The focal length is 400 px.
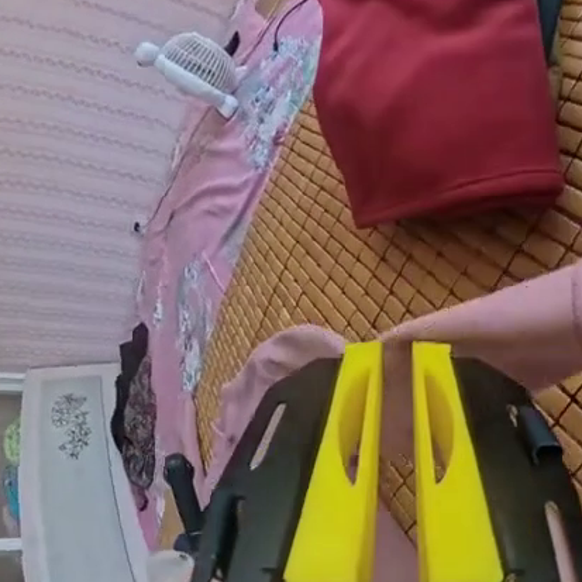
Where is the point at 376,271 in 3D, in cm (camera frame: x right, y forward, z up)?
(11.1, 51.1, 2.7)

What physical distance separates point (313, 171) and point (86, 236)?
1.653 metres

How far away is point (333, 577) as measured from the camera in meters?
0.055

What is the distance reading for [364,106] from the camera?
363mm

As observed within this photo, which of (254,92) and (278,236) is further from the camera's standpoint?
(254,92)

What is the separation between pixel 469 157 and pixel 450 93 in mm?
58

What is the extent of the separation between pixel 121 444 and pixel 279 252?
4.536 ft

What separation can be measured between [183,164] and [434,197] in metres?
1.395

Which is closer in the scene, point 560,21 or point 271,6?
point 560,21

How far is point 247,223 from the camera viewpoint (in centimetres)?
90.1

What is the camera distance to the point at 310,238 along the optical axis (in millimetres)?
661

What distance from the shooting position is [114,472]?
173.0cm

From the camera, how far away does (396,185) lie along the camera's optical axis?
38.3 cm

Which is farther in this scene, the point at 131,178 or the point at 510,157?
the point at 131,178

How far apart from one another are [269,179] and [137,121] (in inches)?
50.84

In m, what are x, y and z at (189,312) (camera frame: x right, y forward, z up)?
(-0.304, 1.187, -0.058)

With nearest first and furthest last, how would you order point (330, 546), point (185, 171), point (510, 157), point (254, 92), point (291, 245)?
point (330, 546), point (510, 157), point (291, 245), point (254, 92), point (185, 171)

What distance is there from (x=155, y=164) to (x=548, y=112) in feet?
6.333

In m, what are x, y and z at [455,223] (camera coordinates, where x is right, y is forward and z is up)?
(0.178, 0.409, 0.078)

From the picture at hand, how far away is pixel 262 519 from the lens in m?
0.067

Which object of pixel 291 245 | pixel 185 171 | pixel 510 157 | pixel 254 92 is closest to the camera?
pixel 510 157

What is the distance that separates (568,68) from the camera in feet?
0.958

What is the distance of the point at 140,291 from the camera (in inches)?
75.89
